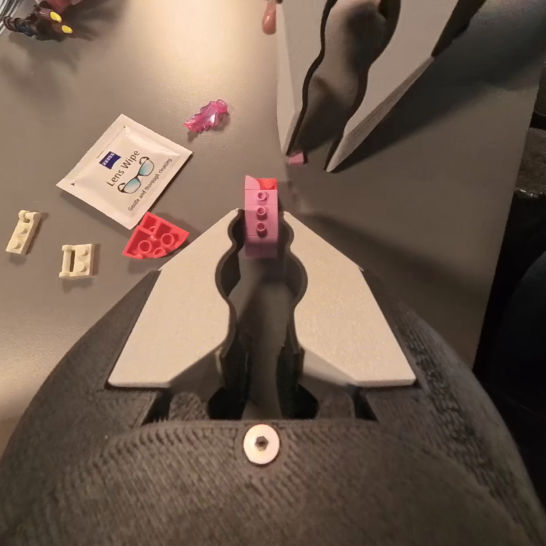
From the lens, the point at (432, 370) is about 7.0 centimetres away.
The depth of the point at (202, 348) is 7.2 centimetres.
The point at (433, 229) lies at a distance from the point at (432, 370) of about 10.7 centimetres.
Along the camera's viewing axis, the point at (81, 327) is 14.0 centimetres out.
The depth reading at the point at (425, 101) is 16.9 centimetres.
